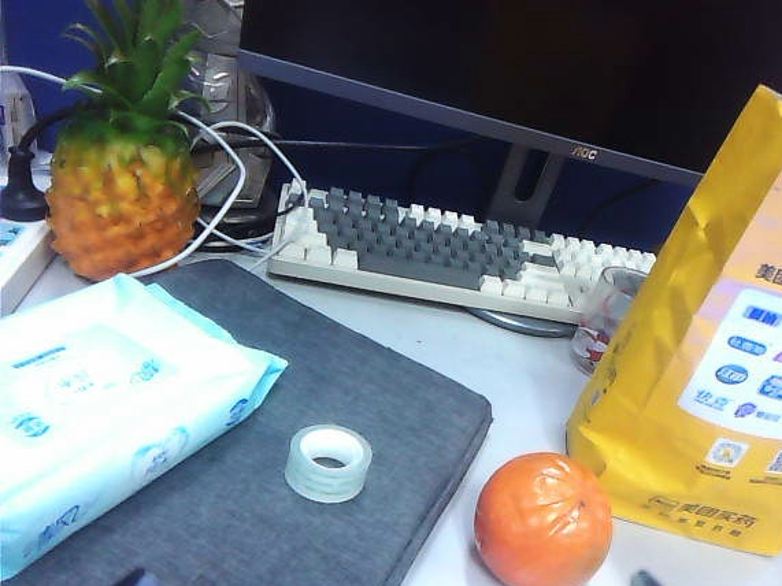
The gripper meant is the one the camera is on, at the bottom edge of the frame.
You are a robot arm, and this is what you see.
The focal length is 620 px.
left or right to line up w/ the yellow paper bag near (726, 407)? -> right
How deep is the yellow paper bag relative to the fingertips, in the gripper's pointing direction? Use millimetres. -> about 231 millimetres
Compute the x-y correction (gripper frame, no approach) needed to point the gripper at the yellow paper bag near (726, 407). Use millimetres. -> 167 millimetres right, 134 millimetres down
